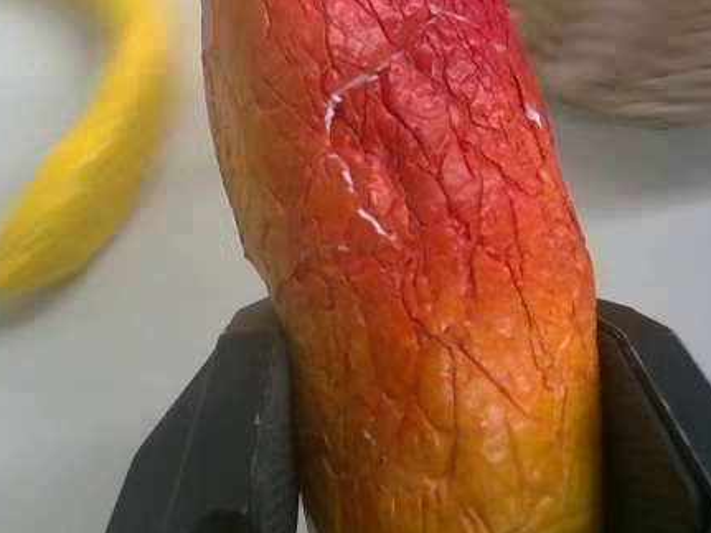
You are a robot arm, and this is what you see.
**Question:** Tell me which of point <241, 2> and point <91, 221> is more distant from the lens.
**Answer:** point <91, 221>

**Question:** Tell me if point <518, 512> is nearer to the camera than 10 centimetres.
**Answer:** yes

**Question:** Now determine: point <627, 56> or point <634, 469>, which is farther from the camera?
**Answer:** point <627, 56>

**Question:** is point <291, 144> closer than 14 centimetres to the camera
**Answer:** yes

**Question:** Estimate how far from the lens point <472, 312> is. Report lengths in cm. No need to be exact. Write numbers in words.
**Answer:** seven centimetres

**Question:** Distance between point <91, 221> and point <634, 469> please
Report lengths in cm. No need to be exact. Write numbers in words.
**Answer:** sixteen centimetres

